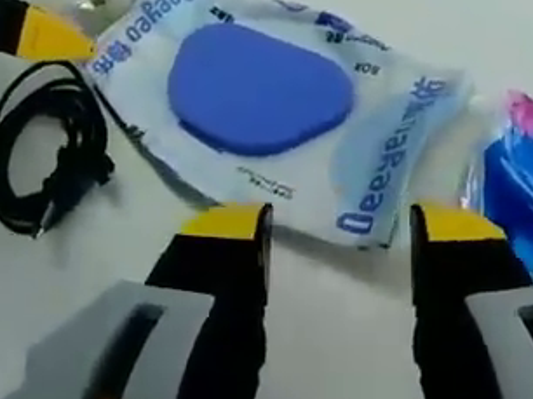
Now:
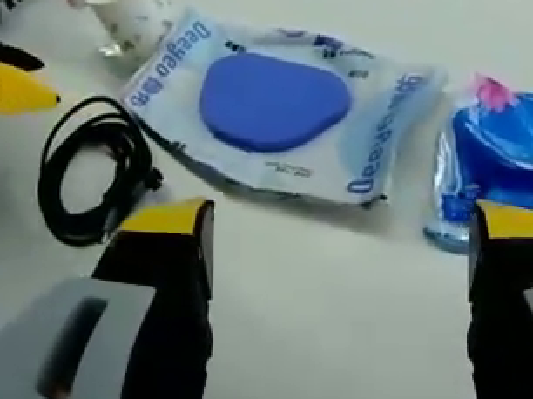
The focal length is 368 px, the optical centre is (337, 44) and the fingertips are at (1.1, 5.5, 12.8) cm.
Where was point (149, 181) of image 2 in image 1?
[99, 171]
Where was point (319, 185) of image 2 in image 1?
[302, 213]
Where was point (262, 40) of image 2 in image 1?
[254, 11]
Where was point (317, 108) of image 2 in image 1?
[311, 107]
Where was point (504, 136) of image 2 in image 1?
out of view
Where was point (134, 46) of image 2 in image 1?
[105, 2]
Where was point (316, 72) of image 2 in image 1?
[314, 58]
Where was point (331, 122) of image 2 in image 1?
[326, 128]
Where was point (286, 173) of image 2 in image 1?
[261, 188]
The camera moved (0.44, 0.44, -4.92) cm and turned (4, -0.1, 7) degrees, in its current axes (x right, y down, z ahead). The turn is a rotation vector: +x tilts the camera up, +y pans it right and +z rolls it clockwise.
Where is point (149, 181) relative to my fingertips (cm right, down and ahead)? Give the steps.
In image 1: (99, 171)
Lens distortion: too large to triangulate
Estimated depth ≈ 19.1 cm
Right of the camera ≈ -11.4 cm
Down from the camera ≈ 8.3 cm
From the fingertips = (right, down, depth) − fingertips = (-11.4, 8.3, 19.1) − (1.1, 5.5, 12.8) = (-12.5, 2.8, 6.3) cm
Is that point where the fingertips would close? no
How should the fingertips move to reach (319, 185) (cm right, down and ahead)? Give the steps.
In image 1: (302, 213)
Lens distortion: large, but it has little effect on this depth
Without the rotation = (302, 213) rotated by (-4, 0.1, -7) degrees = (325, 248)
Parallax in y = 248 − 185 = 63 px
Pixels from centre = 248 − 44 = 204 px
Depth = (focal length × move down − pixels from centre × move ahead) / parallax = (368 × 0.44 − 204 × (-4.92)) / 63 = (161.92 − (-1003.68)) / 63 = 1165.6 / 63 = 18.5 cm
Right of the camera ≈ -0.9 cm
Down from the camera ≈ 7.5 cm
From the fingertips = (right, down, depth) − fingertips = (-0.9, 7.5, 18.5) − (1.1, 5.5, 12.8) = (-2.0, 2.0, 5.7) cm
Is that point where the fingertips would close? no
